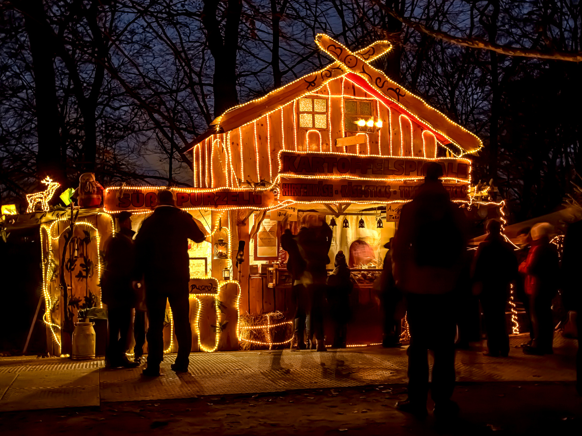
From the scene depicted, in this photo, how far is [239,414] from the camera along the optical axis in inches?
218

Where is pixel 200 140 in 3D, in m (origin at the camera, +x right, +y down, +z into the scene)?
(-1.74, -1.49, 12.80)

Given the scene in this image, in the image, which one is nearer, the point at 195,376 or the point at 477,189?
the point at 195,376

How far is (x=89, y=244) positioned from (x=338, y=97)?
20.1 ft

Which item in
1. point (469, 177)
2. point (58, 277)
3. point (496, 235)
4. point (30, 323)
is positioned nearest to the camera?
point (496, 235)

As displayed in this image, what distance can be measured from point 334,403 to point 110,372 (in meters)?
2.96

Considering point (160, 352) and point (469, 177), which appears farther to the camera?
point (469, 177)

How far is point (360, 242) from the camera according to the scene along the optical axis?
1532cm

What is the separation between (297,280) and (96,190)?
3.39 metres

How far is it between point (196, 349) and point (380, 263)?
20.3 ft

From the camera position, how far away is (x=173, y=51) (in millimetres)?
13228

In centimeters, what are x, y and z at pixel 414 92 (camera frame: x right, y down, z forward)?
(463, -472, 2501)

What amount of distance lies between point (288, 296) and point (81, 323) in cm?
380

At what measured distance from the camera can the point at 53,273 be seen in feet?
34.1

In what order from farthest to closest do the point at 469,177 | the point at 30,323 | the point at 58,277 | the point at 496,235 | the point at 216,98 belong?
1. the point at 216,98
2. the point at 30,323
3. the point at 469,177
4. the point at 58,277
5. the point at 496,235

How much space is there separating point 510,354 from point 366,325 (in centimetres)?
350

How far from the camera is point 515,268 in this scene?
342 inches

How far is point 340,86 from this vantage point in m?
13.8

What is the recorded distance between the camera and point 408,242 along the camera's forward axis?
5342 millimetres

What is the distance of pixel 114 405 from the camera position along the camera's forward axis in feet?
19.2

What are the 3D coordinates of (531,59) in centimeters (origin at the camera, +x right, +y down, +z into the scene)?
(945, -624, 2626)

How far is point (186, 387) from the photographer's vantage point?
21.6 ft

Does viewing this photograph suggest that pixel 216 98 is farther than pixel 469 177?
Yes
